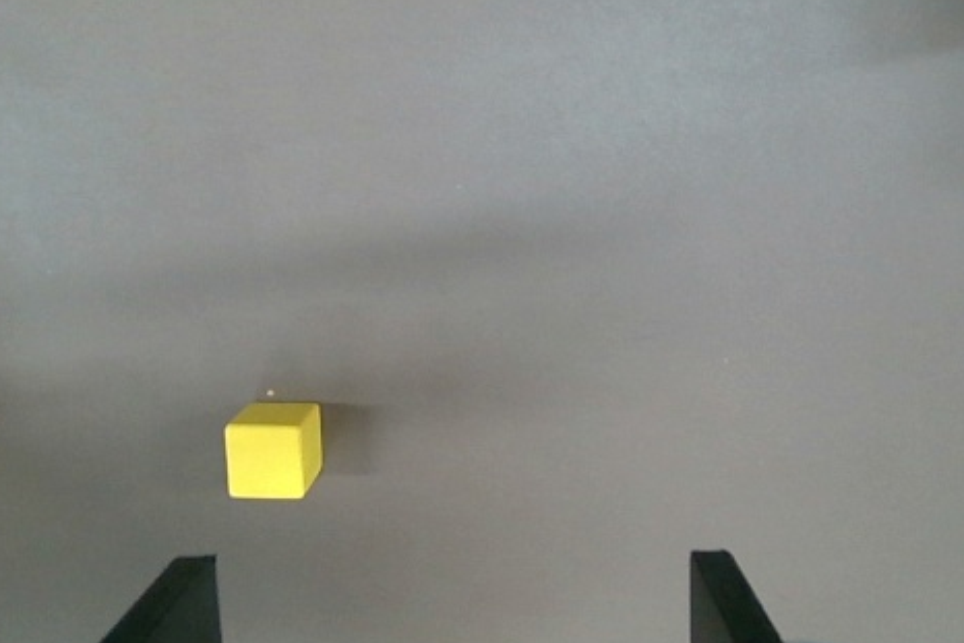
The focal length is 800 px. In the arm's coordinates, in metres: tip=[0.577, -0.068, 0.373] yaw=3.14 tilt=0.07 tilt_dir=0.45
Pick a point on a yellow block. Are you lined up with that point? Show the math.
Yellow block: at (276, 447)
Going straight down, the gripper lands at: (519, 284)
Error right in the picture ≈ -0.152 m
Error up in the picture ≈ -0.094 m
Picture right, in the arm's axes = (cos(yaw), sin(yaw)) = (cos(3.14), sin(3.14)) = (-1.000, 0.002)
Picture up, in the arm's axes = (-sin(yaw), cos(yaw)) = (-0.002, -1.000)
Move = error right * picture right + error up * picture up = -0.152 * (-1.000, 0.002) + (-0.094) * (-0.002, -1.000) = (0.152, 0.094) m
Goal = tip + move = (0.577, -0.068) + (0.152, 0.094) = (0.729, 0.026) m
Length of the move = sqrt(0.152^2 + 0.094^2) = 0.179 m
Lined up (within 0.02 m)? 0.179 >= 0.02, so no
